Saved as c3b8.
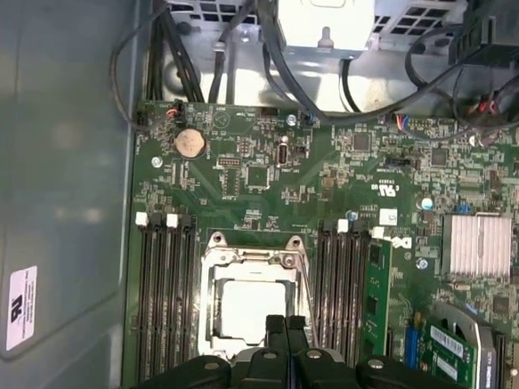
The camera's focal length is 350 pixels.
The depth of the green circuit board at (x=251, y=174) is 254 mm.
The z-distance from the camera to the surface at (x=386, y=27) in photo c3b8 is 254 mm.
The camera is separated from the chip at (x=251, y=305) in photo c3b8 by 244 mm.
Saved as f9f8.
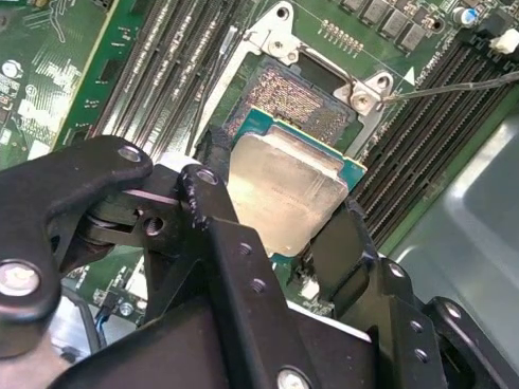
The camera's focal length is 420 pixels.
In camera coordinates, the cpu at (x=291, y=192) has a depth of 141 mm.
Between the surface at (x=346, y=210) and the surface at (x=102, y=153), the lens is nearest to the surface at (x=102, y=153).
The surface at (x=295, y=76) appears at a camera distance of 193 mm.
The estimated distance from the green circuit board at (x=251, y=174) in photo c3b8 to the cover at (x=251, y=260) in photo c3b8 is 61 mm.
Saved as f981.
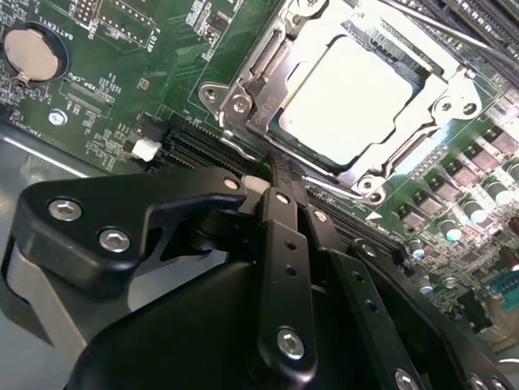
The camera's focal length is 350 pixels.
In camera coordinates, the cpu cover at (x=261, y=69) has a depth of 133 mm.
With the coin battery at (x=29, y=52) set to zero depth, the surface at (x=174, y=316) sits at -65 mm.
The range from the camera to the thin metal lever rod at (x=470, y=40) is 129 mm.
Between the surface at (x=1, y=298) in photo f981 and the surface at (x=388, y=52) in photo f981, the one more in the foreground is the surface at (x=1, y=298) in photo f981.
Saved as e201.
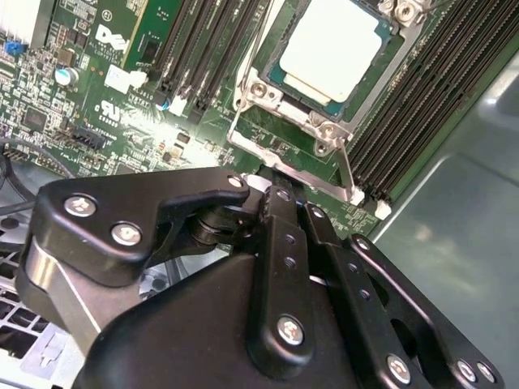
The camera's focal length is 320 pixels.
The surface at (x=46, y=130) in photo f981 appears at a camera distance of 156 mm.
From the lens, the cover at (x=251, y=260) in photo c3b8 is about 247 mm away.
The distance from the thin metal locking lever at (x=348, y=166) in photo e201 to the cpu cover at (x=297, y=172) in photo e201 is 49 mm.
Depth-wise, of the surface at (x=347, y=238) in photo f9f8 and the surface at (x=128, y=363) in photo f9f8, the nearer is the surface at (x=128, y=363) in photo f9f8.
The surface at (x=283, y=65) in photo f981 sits 131 mm from the camera.
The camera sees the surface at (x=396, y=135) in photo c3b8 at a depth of 255 mm.
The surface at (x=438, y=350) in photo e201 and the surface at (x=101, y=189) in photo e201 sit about 96 mm from each other.
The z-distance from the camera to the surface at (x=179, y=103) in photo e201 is 167 mm.
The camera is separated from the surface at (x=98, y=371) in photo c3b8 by 223 mm.
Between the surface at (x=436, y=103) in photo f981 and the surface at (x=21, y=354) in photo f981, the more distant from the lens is the surface at (x=21, y=354) in photo f981.
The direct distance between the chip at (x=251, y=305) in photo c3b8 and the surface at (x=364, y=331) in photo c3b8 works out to 80 mm.
